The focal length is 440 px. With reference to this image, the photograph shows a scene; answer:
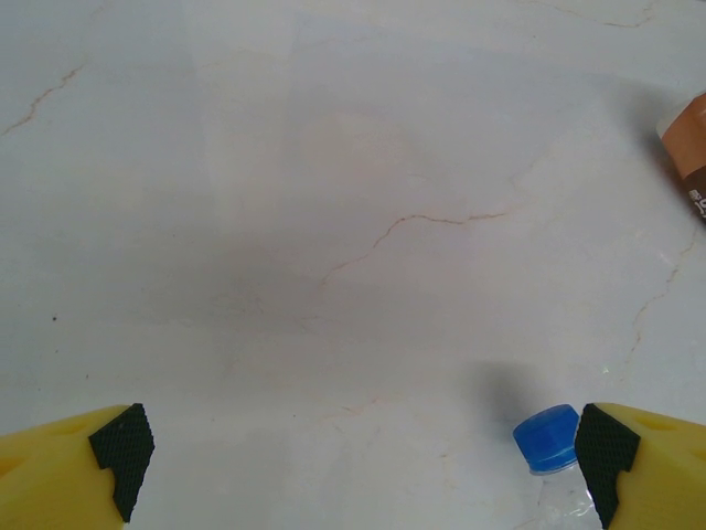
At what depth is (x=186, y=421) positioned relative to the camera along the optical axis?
0.191m

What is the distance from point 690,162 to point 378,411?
10.48 inches

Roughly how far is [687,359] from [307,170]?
0.832 ft

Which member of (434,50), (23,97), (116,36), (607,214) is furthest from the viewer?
(434,50)

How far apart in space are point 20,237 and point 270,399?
0.144 m

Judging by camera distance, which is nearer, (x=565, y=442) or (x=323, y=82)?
(x=565, y=442)

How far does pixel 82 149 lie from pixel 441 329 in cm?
21.6

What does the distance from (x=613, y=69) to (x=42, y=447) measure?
1.422 ft

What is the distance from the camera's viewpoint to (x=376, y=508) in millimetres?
192

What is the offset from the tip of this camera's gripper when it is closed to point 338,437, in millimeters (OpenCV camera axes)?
(-9, 45, 107)

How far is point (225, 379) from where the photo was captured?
0.201m

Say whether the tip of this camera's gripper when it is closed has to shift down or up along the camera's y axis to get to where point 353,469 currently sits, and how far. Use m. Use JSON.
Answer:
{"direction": "down", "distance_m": 0.059}

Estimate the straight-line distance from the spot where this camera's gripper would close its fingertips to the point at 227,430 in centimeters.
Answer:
12.1

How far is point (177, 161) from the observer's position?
0.240 meters

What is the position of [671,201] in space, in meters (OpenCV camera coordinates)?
(0.227, -0.045, 0.307)

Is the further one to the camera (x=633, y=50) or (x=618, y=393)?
(x=633, y=50)

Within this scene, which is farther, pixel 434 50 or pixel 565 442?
pixel 434 50

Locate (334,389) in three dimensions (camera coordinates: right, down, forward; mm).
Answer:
(-9, 60, 209)

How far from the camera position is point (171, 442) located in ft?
0.612

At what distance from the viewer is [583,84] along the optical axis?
338 millimetres

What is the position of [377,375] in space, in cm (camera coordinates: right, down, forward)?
(1.2, 5.5, 21.6)

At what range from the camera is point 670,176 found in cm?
31.7

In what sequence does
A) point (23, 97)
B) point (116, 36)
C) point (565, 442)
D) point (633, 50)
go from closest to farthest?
point (565, 442) < point (23, 97) < point (116, 36) < point (633, 50)

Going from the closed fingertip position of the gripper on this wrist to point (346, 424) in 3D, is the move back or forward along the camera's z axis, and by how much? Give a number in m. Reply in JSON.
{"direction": "forward", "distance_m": 0.110}

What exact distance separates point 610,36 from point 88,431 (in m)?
0.459

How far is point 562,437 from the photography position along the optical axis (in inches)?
7.09

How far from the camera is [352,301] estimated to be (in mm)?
228
